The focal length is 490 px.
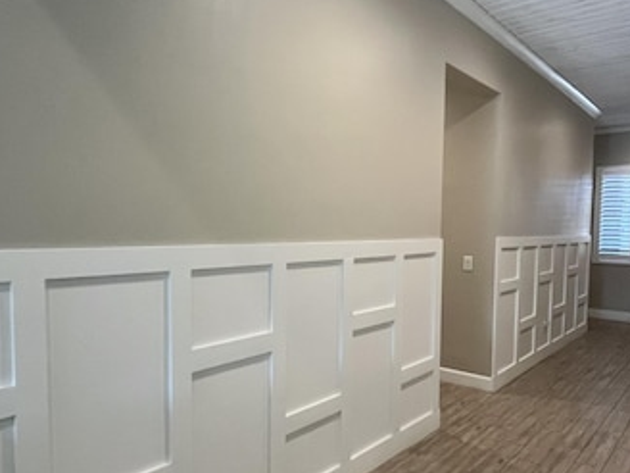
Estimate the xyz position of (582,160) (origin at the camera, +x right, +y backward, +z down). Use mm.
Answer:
(3035, -5682, -838)

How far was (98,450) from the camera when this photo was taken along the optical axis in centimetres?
142

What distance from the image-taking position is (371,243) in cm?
250

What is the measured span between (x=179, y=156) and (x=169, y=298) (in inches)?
18.7

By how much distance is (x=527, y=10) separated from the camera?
349 centimetres

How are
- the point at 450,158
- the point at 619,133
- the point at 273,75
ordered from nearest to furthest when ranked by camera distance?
the point at 273,75 → the point at 450,158 → the point at 619,133

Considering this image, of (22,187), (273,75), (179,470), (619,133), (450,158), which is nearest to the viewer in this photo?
(22,187)

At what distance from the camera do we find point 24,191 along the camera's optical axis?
1276 millimetres

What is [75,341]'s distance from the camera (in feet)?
4.52

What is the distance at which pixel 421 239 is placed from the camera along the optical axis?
2895 mm

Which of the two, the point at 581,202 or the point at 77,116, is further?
the point at 581,202

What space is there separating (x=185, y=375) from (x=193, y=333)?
0.48ft

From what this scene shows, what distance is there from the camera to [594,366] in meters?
4.71

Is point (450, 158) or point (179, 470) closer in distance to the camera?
point (179, 470)

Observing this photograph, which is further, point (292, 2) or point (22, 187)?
point (292, 2)

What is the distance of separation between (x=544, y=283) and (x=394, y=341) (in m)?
2.78

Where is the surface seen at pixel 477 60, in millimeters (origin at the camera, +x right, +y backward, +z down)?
(1114, -3474, -1201)

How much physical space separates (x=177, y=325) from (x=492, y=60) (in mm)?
3161

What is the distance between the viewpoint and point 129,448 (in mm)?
1496

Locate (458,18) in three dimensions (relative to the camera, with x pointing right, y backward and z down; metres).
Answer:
(0.91, -3.25, -1.39)

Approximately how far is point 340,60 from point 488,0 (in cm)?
165

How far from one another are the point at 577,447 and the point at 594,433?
30 cm

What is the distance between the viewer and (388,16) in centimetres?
260
